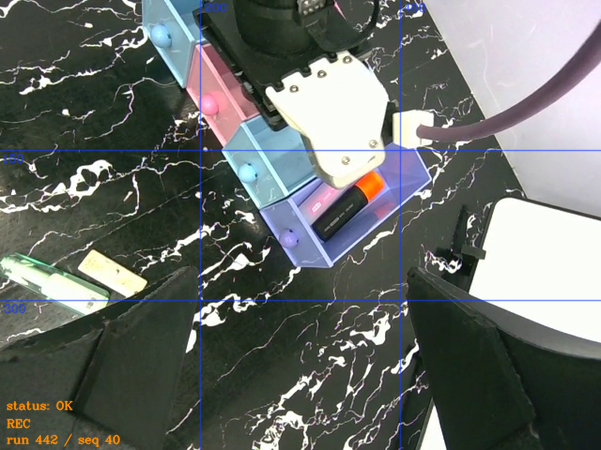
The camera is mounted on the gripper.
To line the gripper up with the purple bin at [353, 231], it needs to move 5.8 cm right.
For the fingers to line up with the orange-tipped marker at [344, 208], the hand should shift 4.9 cm right.
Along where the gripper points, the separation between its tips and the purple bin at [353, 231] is 18.3 cm.
